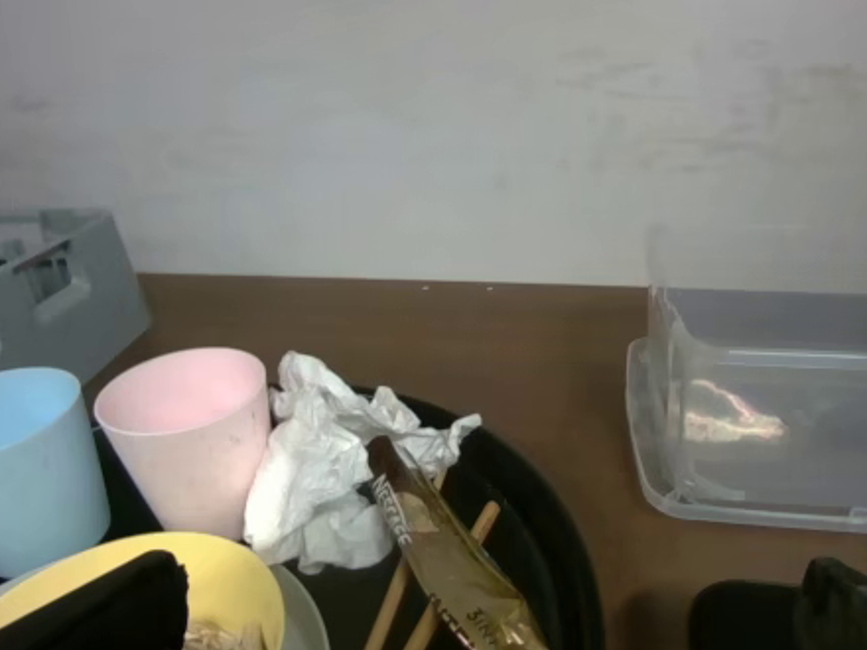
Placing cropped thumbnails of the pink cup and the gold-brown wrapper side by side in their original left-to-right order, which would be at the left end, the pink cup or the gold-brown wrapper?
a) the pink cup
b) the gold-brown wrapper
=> a)
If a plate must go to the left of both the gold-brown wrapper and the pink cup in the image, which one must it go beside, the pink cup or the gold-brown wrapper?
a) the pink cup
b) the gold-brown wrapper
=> a)
